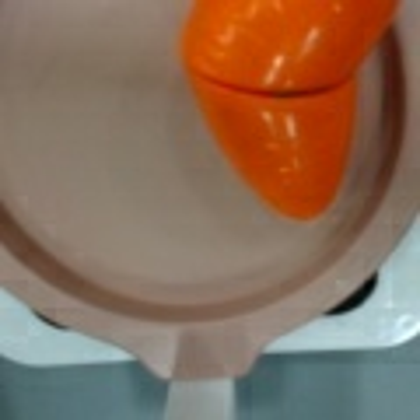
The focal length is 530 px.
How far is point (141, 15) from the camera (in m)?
0.126
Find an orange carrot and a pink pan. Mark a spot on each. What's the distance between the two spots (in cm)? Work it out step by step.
Orange carrot: pixel (281, 113), depth ≈ 10.4 cm
Pink pan: pixel (106, 176), depth ≈ 14.5 cm
Gap in the image plane ≈ 4.4 cm
Depth gap = 14.5 − 10.4 = 4.1 cm
Straight-line distance = √(gap in the image plane² + depth gap²) = √(4.4² + 4.1²) = 6.0 cm
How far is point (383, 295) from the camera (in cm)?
16.9
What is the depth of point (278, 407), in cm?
23.5
